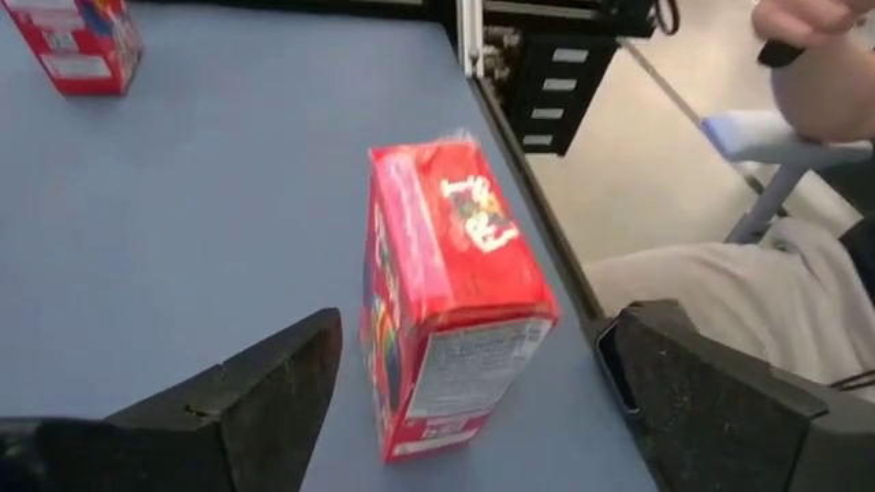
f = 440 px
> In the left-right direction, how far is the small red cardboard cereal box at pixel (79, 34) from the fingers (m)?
It comes to 0.246 m left.
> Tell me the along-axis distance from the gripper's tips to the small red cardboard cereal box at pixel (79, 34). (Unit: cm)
Roughly 21.8 cm ahead of the tips.
